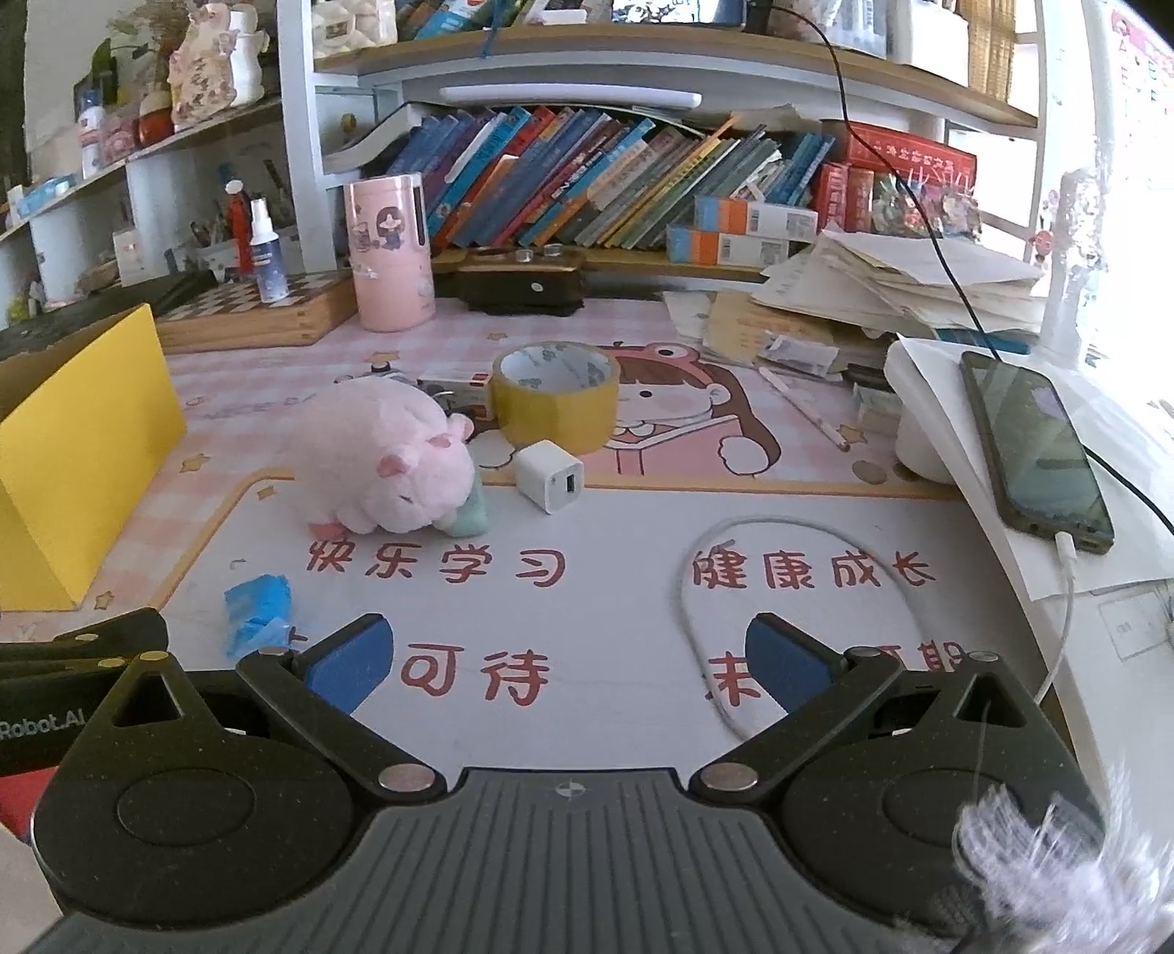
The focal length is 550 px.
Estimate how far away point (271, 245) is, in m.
0.480
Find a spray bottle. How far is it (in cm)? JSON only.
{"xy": [266, 254], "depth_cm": 48.1}
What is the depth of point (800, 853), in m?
0.042
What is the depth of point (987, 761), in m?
0.047
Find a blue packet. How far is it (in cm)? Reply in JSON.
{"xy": [254, 613], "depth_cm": 20.5}
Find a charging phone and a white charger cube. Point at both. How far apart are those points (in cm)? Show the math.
Charging phone: pixel (1035, 448), depth ≈ 21.4 cm
White charger cube: pixel (549, 475), depth ≈ 28.1 cm
Offset across the image ≈ 26.1 cm
Depth offset = 28.1 − 21.4 = 6.7 cm
Distance = √(offset across the image² + depth offset²) = √(26.1² + 6.7²) = 26.9 cm
